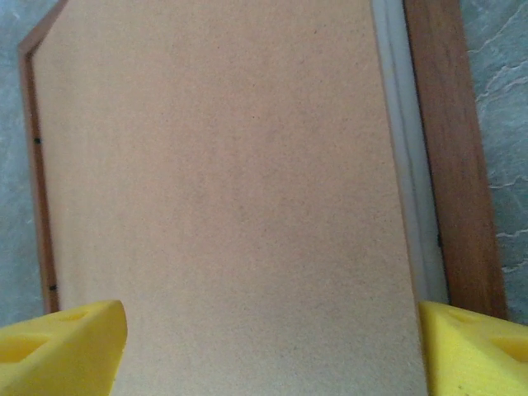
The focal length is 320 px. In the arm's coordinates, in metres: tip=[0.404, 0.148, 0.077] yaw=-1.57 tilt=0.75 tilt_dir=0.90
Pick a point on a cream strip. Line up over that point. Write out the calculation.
Cream strip: pixel (402, 148)
Spot straight below the gripper: (335, 280)
Error right in the image ≈ 0.025 m
Error up in the image ≈ 0.052 m
Image right, in the arm's axes = (cos(yaw), sin(yaw)) = (cos(-1.57), sin(-1.57)) = (0.001, -1.000)
Image up, in the arm's axes = (-sin(yaw), cos(yaw)) = (1.000, 0.001)
Move = error right × image right + error up × image up = 0.025 × (0.001, -1.000) + 0.052 × (1.000, 0.001) = (0.052, -0.025) m
Goal = tip + move = (0.404, 0.148) + (0.052, -0.025) = (0.456, 0.123) m
Distance to move = √(0.052² + (-0.025)²) = 0.058 m
Lined up before moving (within 0.02 m)? 0.058 ≥ 0.02, so no
